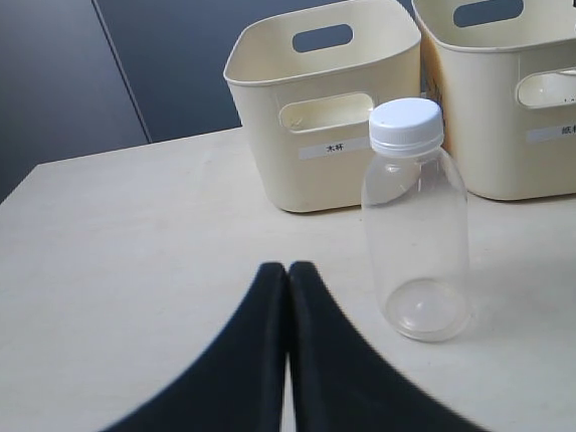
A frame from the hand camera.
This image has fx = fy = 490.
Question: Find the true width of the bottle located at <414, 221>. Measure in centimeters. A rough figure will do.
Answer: 6 cm

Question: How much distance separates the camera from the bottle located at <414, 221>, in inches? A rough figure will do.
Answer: 12 in

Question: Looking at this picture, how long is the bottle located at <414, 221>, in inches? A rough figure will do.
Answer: 7 in

